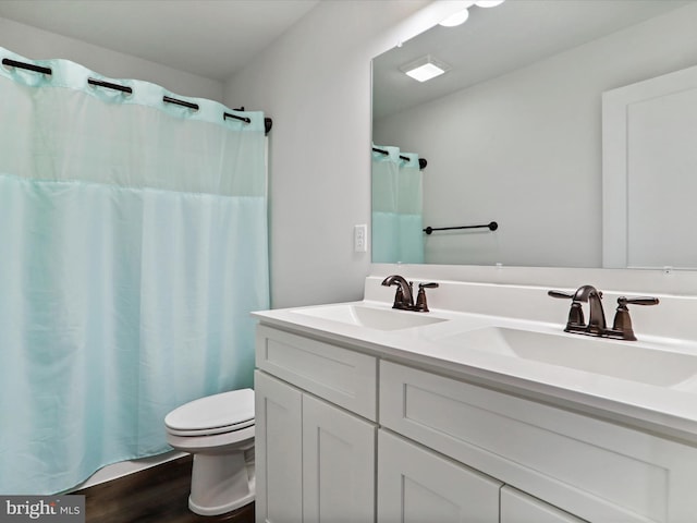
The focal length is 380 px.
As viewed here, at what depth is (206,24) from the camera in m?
2.05

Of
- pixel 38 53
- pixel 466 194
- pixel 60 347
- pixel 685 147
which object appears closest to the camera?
pixel 685 147

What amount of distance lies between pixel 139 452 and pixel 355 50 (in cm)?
216

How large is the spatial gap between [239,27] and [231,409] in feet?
6.45

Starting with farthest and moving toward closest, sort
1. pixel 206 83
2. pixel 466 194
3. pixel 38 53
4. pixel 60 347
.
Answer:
pixel 206 83, pixel 38 53, pixel 60 347, pixel 466 194

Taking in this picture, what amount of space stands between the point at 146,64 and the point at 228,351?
6.10 feet

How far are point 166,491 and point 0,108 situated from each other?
1765 mm

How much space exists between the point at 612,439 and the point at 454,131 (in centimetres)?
115

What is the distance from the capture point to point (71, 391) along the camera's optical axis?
168 cm

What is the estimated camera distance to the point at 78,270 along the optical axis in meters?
1.71

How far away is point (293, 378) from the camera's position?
1148 millimetres

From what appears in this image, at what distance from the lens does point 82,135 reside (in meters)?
1.72

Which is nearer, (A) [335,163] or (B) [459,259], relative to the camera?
(B) [459,259]

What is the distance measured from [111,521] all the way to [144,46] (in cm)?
242

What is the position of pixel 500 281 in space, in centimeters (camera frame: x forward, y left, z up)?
(129, -51, -7)

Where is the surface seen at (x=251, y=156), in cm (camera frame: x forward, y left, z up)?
(222, 56, 61)

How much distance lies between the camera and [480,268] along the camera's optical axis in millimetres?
1342

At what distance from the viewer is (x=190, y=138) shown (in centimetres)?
202

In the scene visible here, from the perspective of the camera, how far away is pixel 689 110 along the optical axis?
94cm

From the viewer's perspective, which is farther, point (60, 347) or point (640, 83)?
point (60, 347)

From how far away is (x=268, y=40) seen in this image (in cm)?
221

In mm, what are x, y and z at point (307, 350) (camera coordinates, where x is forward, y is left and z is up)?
(1103, 117, -255)

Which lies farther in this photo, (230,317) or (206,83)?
(206,83)
